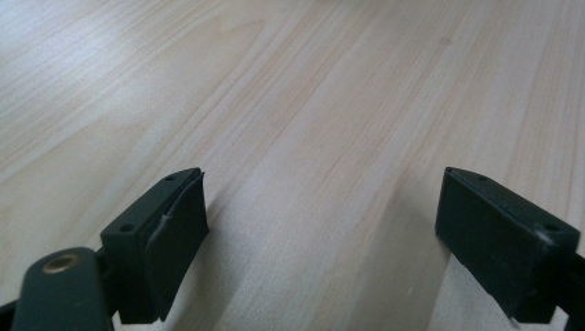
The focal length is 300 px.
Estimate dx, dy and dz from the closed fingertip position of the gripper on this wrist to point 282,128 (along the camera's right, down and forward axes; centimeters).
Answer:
(-1.4, -2.3, 1.0)

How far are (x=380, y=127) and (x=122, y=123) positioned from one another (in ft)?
0.35

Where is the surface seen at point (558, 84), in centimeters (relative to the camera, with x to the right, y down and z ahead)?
(12.0, -3.7, 13.4)

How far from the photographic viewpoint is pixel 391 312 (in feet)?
0.30

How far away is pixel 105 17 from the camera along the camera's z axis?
0.16 meters

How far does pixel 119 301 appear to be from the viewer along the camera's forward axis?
2.40 inches

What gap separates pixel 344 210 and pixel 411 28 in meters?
0.11

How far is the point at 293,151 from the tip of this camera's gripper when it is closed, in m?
0.02

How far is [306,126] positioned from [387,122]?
0.03 m

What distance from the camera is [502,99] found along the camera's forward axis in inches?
5.13

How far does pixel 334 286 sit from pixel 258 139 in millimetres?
61

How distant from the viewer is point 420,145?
0.12 metres

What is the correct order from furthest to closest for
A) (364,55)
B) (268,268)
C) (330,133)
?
1. (364,55)
2. (330,133)
3. (268,268)

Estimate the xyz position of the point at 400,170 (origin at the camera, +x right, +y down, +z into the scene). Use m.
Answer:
(0.041, 0.002, 0.114)

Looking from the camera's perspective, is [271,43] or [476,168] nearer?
[476,168]

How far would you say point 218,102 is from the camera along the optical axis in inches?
5.12

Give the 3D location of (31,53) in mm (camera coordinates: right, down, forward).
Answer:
(-127, -55, 145)

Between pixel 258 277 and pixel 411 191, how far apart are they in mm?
62

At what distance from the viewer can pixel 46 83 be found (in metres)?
0.14

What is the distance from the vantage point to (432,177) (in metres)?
0.11

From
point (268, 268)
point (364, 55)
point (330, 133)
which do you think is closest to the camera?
point (268, 268)

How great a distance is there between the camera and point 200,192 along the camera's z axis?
0.281 ft

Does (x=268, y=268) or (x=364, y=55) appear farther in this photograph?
(x=364, y=55)

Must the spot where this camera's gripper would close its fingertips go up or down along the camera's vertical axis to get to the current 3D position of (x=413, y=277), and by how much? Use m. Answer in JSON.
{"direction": "down", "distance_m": 0.028}

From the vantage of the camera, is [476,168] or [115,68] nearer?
[476,168]

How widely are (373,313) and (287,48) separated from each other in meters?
0.12

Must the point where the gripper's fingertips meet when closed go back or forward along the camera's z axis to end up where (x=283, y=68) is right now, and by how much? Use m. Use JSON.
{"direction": "forward", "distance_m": 0.026}
